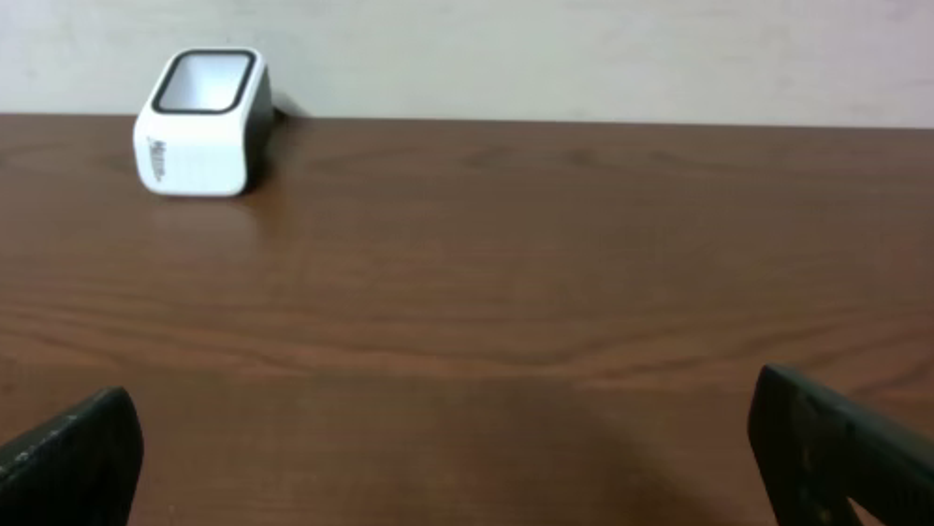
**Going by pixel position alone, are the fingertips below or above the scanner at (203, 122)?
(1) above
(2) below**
2

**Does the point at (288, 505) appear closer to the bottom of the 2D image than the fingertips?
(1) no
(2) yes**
2

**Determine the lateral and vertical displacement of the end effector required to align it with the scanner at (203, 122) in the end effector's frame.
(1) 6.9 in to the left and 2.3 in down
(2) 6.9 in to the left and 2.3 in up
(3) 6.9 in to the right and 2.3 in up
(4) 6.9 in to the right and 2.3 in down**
1

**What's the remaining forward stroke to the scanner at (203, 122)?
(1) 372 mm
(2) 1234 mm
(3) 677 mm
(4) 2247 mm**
1

